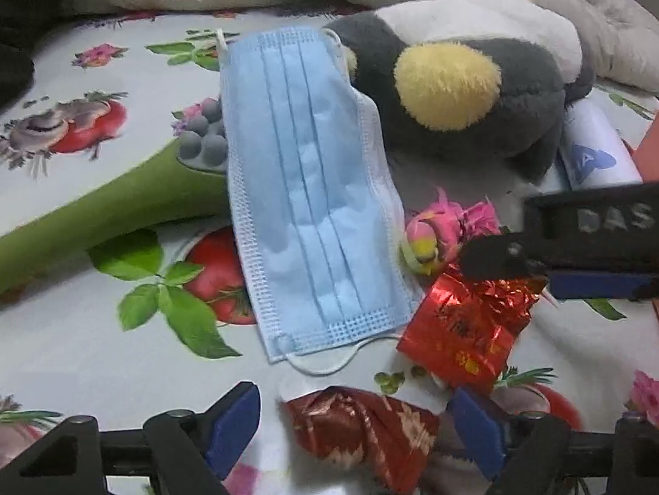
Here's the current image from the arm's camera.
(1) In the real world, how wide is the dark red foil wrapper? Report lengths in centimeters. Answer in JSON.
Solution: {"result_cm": 3.1}
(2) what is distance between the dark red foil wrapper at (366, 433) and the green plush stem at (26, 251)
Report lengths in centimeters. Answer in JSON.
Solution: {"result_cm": 19.7}
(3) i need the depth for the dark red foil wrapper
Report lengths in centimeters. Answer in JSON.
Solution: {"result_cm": 16.9}
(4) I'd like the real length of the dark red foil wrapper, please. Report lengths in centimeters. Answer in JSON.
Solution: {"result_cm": 5.9}
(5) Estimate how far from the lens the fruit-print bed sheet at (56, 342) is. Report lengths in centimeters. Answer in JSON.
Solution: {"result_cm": 19.2}
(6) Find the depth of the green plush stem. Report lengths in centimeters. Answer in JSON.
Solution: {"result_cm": 19.5}
